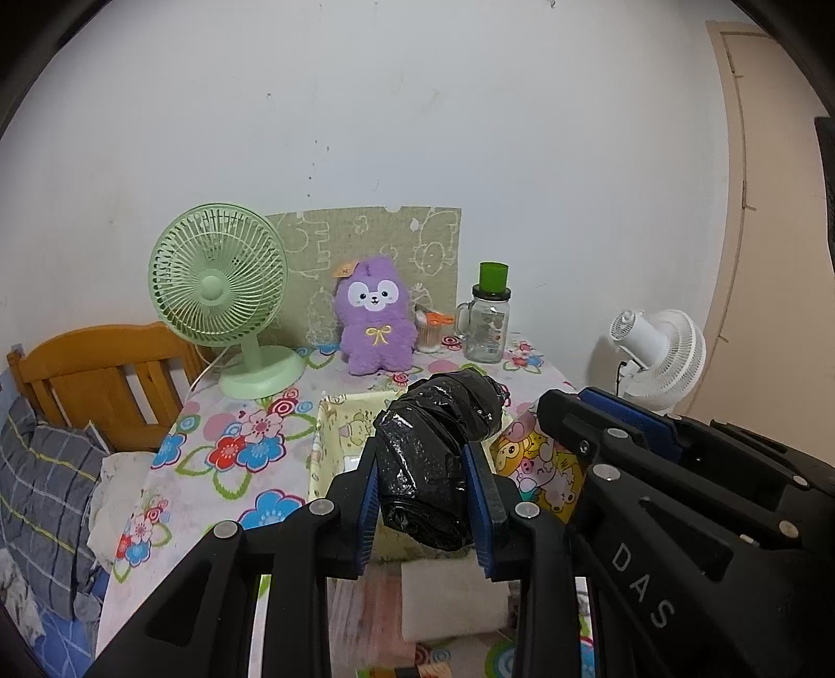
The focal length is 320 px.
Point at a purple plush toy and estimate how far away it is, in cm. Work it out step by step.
Position in the image: (373, 318)
Opposite edges: (340, 321), (409, 310)
Size in the image = √((409 − 340)² + (321 − 310)²) = 70 px
True size ≈ 12.7 cm
Distance = focal length × true size ÷ size in the image = 320 × 12.7 ÷ 70 = 58.1 cm
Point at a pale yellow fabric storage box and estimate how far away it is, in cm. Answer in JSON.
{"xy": [340, 427], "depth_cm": 35.3}
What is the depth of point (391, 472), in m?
0.102
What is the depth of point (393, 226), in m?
0.589
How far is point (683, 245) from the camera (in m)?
0.740
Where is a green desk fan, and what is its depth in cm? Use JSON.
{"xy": [225, 297], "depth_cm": 36.6}
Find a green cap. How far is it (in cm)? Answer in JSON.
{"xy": [493, 277], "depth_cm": 54.2}
